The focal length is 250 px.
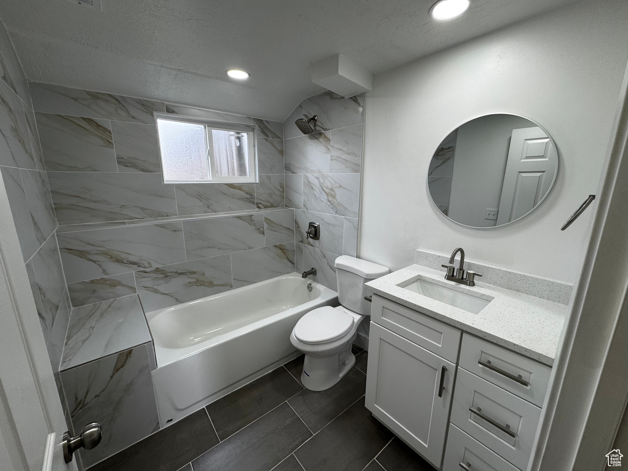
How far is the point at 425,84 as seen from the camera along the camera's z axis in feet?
5.25

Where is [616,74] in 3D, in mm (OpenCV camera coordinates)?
(1245, -662, 1026)

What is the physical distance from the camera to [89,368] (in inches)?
51.8

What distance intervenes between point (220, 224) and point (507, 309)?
220 centimetres

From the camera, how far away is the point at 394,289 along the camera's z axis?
4.50ft

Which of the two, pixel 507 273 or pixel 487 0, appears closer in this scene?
pixel 487 0

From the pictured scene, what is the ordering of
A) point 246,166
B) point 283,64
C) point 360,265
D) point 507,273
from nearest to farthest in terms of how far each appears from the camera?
point 507,273 < point 283,64 < point 360,265 < point 246,166

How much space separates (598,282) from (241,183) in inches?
98.9

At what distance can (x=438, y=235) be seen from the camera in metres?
1.66

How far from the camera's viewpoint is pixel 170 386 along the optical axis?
1.56m

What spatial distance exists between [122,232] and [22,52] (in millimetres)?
1134

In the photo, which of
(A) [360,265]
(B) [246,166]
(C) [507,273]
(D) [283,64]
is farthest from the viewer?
(B) [246,166]

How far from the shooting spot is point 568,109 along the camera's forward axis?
1144 millimetres

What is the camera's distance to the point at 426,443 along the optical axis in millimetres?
1258

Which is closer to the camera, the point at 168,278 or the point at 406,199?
the point at 406,199

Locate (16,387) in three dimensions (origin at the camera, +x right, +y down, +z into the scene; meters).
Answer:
(-0.44, 0.22, 0.37)

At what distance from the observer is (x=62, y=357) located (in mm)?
1337

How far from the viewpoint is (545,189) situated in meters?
1.24

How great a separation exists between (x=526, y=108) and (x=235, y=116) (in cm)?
222

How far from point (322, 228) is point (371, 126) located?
1012 millimetres

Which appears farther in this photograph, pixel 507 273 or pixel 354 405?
pixel 354 405

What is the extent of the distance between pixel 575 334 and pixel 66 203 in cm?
261

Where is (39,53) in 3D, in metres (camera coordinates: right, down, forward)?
(-1.55, -1.03, 1.41)
